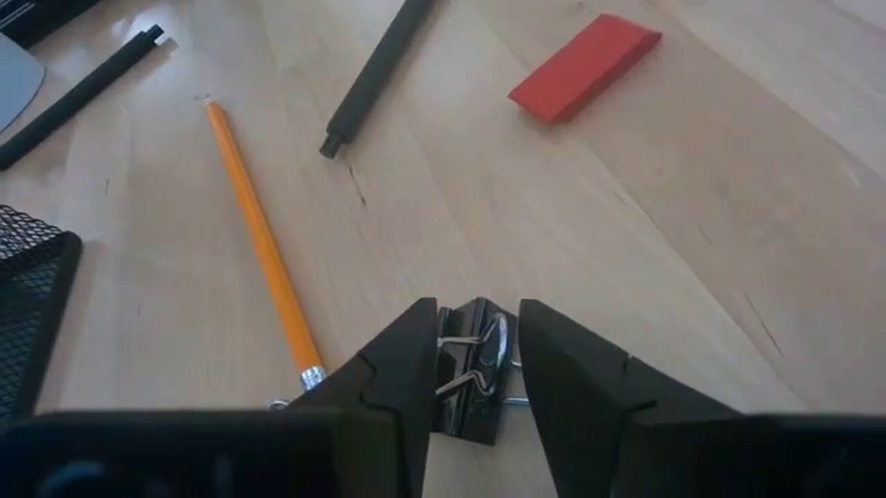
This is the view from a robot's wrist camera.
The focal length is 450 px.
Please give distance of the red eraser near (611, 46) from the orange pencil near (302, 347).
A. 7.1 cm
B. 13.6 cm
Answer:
B
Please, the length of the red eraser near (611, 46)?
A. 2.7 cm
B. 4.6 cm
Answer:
B
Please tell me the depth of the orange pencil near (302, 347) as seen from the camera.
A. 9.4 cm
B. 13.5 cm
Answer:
B
